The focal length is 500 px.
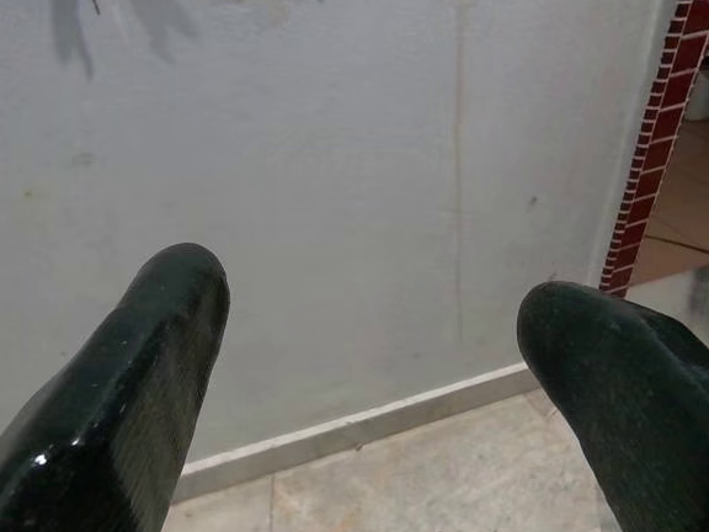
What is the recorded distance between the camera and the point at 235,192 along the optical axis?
2.125ft

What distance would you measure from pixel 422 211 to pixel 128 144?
0.416m

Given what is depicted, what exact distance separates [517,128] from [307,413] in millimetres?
608

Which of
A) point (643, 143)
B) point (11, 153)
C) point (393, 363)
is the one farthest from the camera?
point (393, 363)

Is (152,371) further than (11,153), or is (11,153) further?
(11,153)

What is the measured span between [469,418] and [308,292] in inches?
19.24

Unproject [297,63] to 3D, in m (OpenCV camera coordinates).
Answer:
(-0.068, -0.238, 0.585)

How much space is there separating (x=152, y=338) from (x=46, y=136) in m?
0.589

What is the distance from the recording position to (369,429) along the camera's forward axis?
0.991 meters

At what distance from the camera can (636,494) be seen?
0.073 meters

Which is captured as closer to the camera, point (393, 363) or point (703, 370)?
point (703, 370)

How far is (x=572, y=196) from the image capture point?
2.750 ft

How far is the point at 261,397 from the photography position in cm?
87.1

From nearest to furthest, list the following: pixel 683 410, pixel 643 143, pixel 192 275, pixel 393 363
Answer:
pixel 683 410
pixel 192 275
pixel 643 143
pixel 393 363

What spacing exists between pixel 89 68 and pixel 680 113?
2.701 ft

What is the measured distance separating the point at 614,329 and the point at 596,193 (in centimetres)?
86.3

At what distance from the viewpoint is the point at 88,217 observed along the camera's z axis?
607 millimetres

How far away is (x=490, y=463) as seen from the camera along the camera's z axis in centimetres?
96.1

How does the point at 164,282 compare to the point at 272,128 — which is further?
the point at 272,128

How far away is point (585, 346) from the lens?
8.4cm

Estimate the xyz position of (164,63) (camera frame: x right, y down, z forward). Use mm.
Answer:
(-208, -221, 540)

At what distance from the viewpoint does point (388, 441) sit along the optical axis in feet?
3.332

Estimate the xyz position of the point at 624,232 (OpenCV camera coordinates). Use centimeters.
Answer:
(47.1, -5.9, 87.9)
